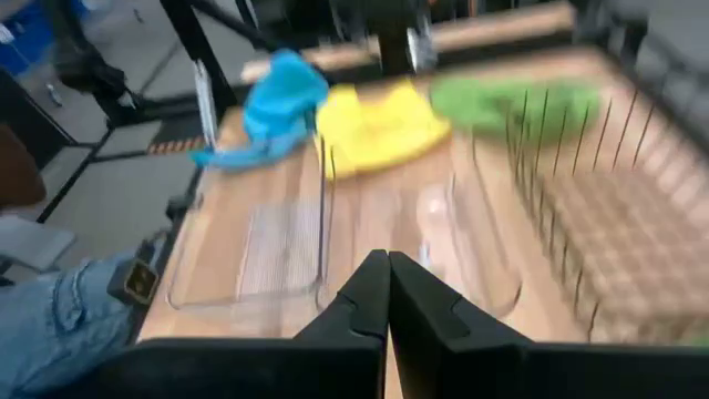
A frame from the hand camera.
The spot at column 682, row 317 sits 324 mm from the camera.
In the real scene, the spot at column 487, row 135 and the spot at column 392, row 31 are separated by 262 mm, point to point.
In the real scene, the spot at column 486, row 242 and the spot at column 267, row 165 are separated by 362 mm, point to point.
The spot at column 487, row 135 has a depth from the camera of 534 mm.
